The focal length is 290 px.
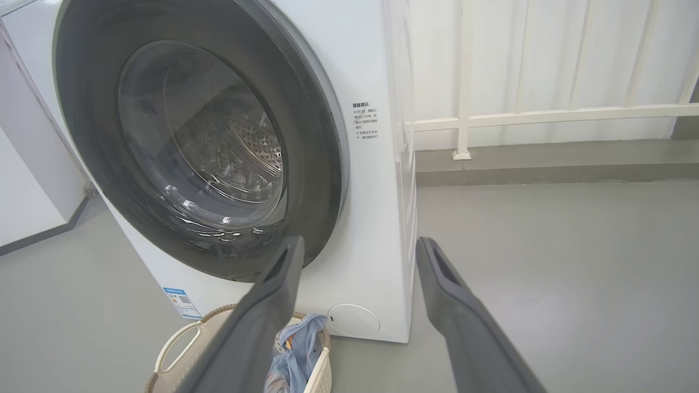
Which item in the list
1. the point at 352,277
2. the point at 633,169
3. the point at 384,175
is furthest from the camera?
the point at 633,169

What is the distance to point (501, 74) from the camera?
101.8 cm

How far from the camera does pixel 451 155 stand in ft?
3.880

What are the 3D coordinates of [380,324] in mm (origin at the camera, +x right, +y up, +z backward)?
(59, -246, -539)

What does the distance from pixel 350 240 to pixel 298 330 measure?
0.533ft

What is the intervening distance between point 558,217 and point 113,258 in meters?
1.590

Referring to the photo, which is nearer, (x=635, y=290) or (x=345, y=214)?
(x=345, y=214)

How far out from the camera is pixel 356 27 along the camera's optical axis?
305 mm

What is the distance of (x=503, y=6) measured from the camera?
0.917 m

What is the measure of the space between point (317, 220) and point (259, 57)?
0.209m

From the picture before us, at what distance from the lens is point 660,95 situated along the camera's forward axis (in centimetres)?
92.0

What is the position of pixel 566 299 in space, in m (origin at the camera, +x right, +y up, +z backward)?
(0.485, -0.231, -0.617)

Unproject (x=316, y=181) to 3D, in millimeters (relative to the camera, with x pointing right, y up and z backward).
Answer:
(-42, 18, -361)

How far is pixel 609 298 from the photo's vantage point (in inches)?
23.47

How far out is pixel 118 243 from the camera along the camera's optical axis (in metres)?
1.133

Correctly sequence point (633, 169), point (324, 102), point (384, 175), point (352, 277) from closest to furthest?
point (324, 102) → point (384, 175) → point (352, 277) → point (633, 169)

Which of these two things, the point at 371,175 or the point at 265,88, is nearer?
the point at 265,88

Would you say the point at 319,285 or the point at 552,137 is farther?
the point at 552,137

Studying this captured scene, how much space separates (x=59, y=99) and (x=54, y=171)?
1.361 meters

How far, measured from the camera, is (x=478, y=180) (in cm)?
109.8

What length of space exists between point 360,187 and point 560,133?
1.148 meters

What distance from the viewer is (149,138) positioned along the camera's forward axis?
1.578 ft

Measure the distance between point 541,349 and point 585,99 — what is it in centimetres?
92.5
